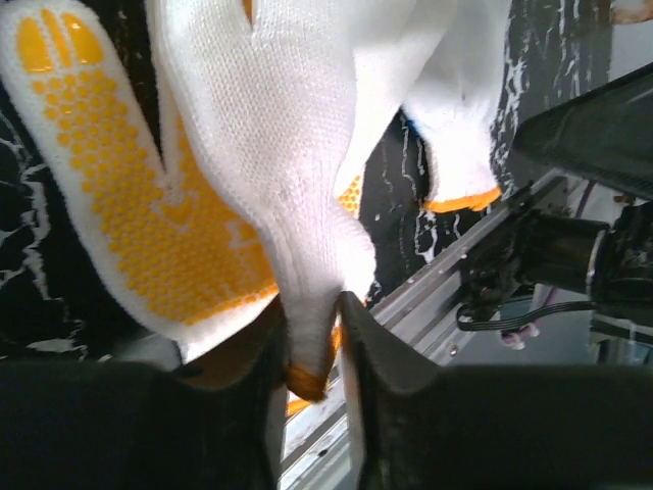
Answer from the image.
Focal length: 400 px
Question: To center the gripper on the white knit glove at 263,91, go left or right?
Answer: Left.

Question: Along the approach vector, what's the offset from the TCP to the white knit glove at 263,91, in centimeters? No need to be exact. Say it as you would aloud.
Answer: Four centimetres.

